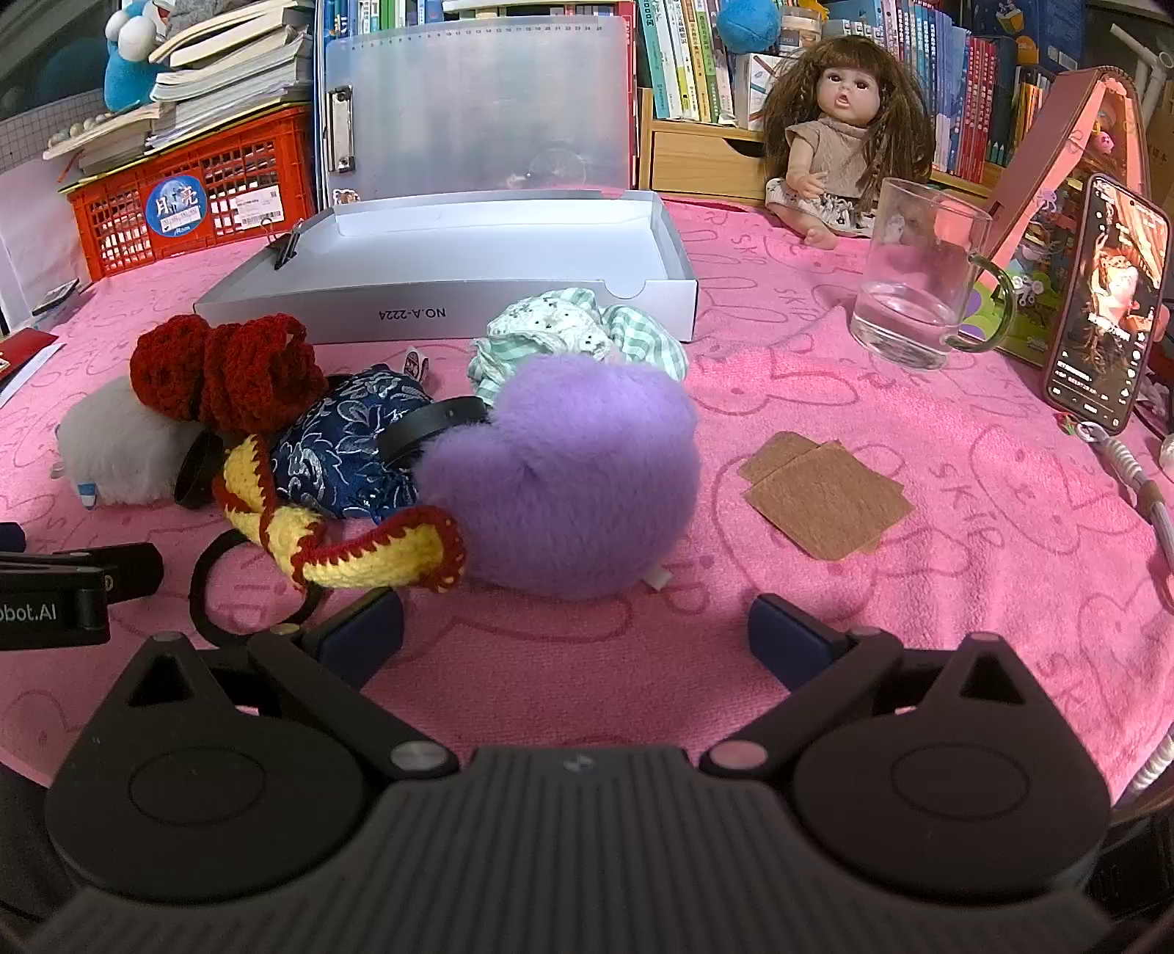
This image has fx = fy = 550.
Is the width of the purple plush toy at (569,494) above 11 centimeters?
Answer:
No
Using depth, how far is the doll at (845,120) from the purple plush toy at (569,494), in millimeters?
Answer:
526 millimeters
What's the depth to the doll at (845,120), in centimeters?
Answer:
41.6 centimeters
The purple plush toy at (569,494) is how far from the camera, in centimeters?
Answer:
13.0 centimeters
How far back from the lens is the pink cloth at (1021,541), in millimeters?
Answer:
173 millimeters
